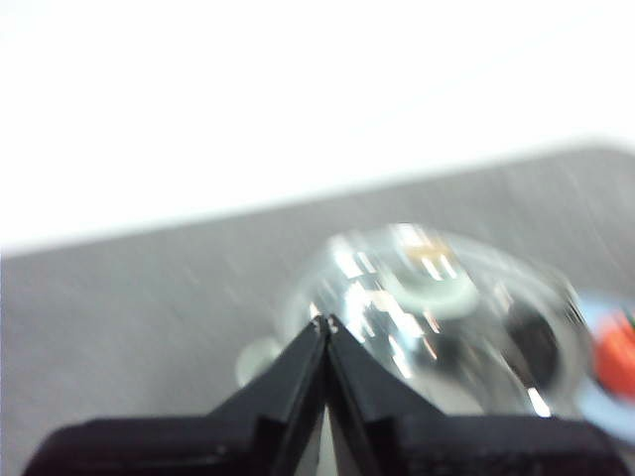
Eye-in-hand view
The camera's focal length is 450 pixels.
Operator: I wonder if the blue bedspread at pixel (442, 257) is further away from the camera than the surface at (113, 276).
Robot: no blue bedspread in this image
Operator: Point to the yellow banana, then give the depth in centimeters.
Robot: not in frame
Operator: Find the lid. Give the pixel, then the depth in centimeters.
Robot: (427, 288), 32.7cm
